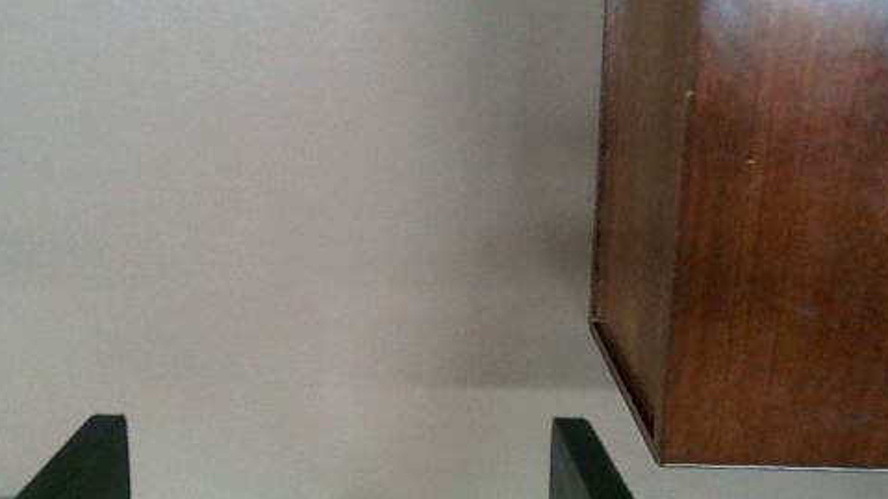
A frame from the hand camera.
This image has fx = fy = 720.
sideways and up-down end effector shift to the glossy wooden box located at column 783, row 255: 23.7 cm right, then 0.1 cm up
the glossy wooden box forward offset from the gripper tips along the gripper's pointing direction: 24.3 cm
